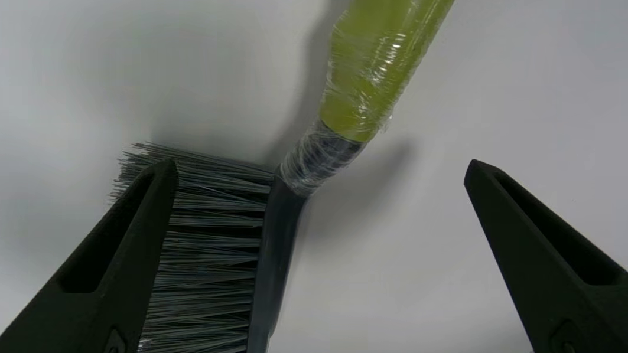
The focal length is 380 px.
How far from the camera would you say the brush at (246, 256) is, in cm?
14.8 centimeters

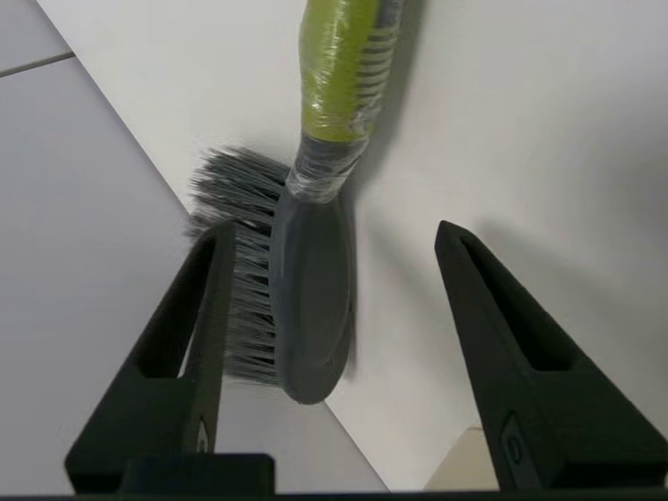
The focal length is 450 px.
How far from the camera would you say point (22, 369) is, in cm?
23.4 centimeters

